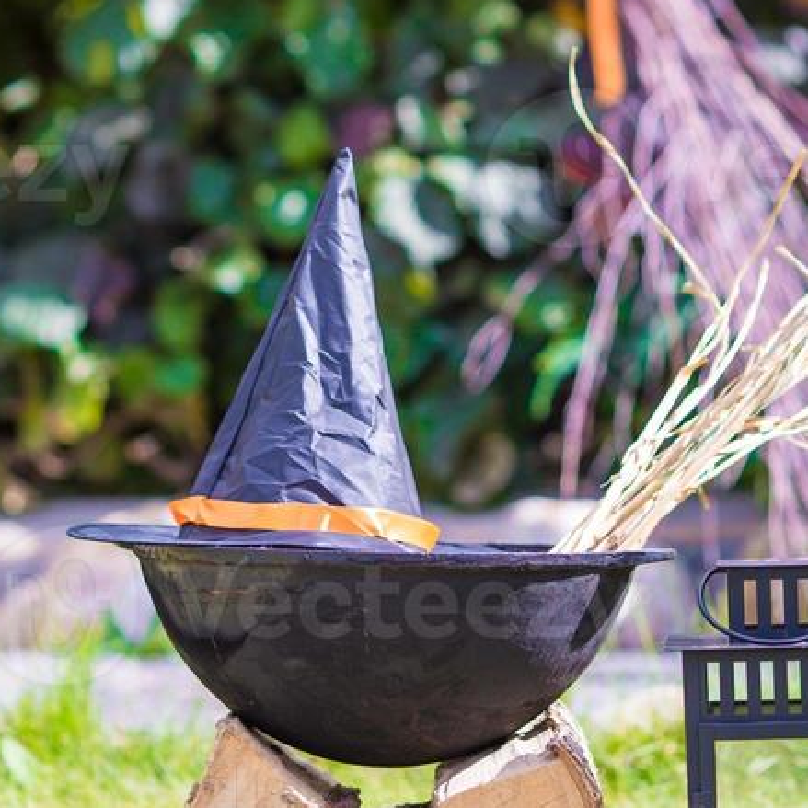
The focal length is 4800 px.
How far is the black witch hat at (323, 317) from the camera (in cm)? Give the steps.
Edge pixels: (342, 154), (312, 505)
Real size ≈ 22.1 cm
Apparent size = √((342 − 312)² + (505 − 154)²) = 352 px
Depth = focal length × real size ÷ apparent size = 4800 × 22.1 ÷ 352 = 301.4 cm
